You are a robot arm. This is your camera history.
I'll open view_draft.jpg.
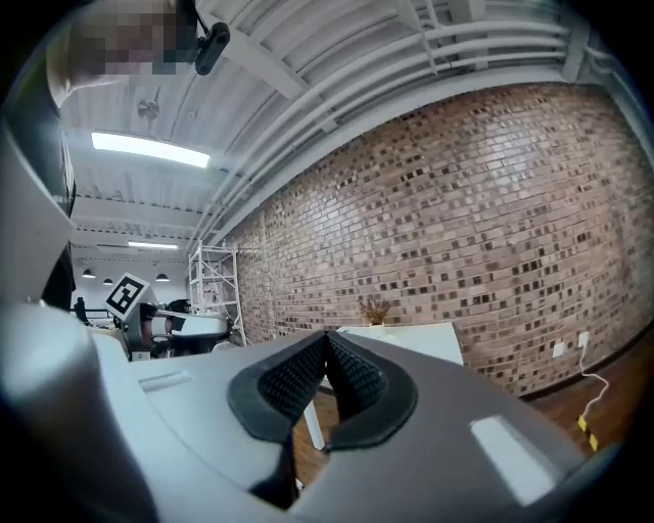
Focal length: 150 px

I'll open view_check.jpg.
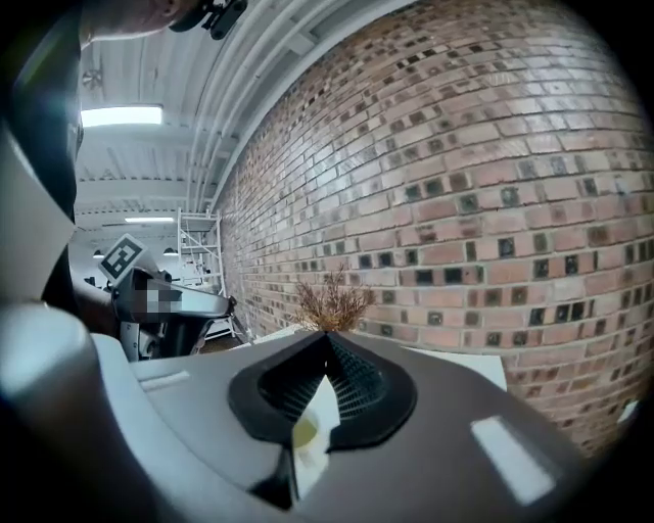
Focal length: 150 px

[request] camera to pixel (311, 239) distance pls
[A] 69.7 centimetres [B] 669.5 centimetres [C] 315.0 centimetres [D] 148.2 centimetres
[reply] A
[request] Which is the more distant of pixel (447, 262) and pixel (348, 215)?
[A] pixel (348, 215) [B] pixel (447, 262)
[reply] A
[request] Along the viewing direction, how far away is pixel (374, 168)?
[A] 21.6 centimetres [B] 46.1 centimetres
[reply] B
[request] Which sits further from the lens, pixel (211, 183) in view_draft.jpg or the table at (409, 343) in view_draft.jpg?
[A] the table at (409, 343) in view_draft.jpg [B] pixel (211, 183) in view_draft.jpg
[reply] B
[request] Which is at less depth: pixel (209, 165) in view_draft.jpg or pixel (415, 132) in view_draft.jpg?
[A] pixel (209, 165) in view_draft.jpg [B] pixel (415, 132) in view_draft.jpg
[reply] B
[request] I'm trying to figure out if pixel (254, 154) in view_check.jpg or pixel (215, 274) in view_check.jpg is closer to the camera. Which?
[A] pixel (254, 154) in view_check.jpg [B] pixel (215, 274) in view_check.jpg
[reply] A
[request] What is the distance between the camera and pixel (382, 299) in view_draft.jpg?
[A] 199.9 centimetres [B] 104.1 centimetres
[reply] B
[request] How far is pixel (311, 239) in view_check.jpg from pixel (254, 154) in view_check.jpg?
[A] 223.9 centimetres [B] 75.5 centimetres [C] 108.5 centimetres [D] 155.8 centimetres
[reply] C
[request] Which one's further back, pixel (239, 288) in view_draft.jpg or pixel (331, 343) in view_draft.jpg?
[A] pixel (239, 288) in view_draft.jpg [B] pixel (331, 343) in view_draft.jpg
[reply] A
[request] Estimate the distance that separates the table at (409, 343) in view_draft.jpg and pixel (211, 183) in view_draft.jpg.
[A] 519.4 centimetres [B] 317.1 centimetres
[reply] B
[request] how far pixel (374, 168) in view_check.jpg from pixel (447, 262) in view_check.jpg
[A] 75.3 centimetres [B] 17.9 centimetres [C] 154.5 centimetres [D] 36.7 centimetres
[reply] D
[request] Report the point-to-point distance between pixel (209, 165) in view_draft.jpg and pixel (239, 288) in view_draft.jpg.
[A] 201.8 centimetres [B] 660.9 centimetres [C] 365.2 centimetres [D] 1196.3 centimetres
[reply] A
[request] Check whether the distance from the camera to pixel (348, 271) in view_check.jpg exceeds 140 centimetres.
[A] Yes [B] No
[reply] B
